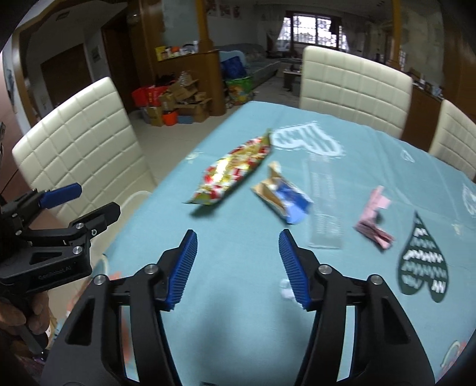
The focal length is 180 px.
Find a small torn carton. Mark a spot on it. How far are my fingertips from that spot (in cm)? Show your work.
Where the fingertips would meet: at (239, 241), depth ≈ 12.9 cm
Small torn carton: at (293, 199), depth ≈ 24.3 cm
Forward = object depth − fingertip depth = 24.3 − 12.9 = 11.4 cm
Right of the fingertips ≈ 7.5 cm
Down from the fingertips ≈ -2.5 cm
Straight-line distance = √(forward² + right² + down²) = √(11.4² + 7.5² + (-2.5)²) = 13.9 cm
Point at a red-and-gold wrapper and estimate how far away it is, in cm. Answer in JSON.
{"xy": [228, 170], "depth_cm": 28.4}
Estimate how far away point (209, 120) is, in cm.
215.3
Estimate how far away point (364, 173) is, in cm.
28.1
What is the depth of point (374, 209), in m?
0.19
